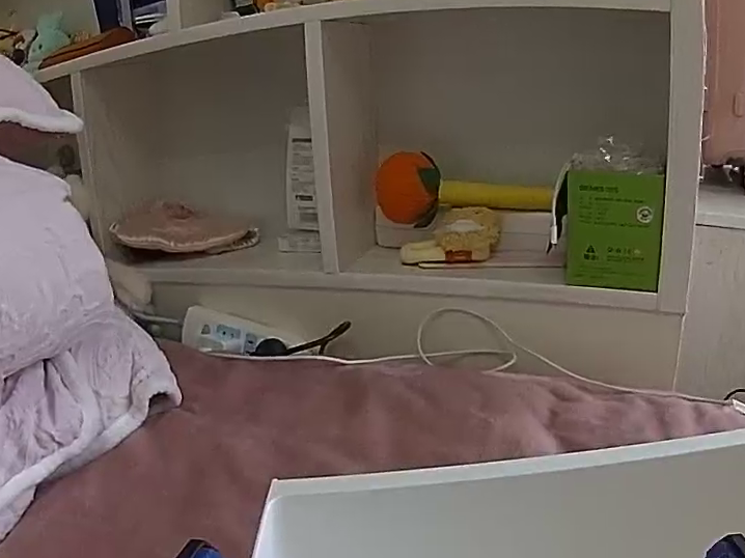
Query: If someone accidentally deleted half the image and the green box located at (611, 225) survived, which half went, left or right? Format: JSON
Result: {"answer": "left"}
Query: Should the operator aim the camera further left or right to frame the green box located at (611, 225) in the middle? Format: JSON
Result: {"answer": "right"}
